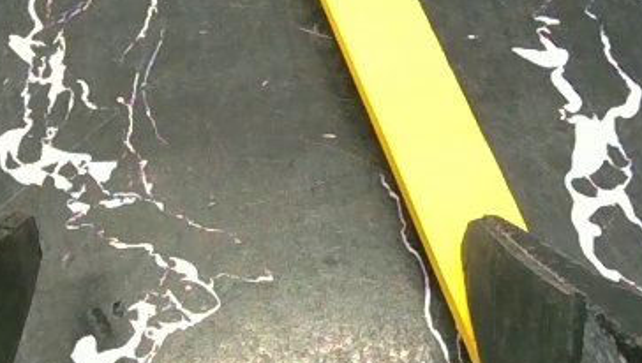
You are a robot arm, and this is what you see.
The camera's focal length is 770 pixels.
> Can you tell how far the spot at (163, 321) is from the camera? (in cm)
17.3 centimeters
> How far does the camera sit from the spot at (313, 358)? (in cm)
17.1 centimeters
> Give me the range from the camera to the spot at (355, 69). (in cm)
17.8 centimeters
> Find the depth of the spot at (85, 23). (in cm)
20.0 centimeters
> Does the spot at (635, 55) lie farther from the camera than the spot at (427, 358)? True or false?
true
> Depth to the spot at (166, 90), please. (in cm)
19.3 centimeters
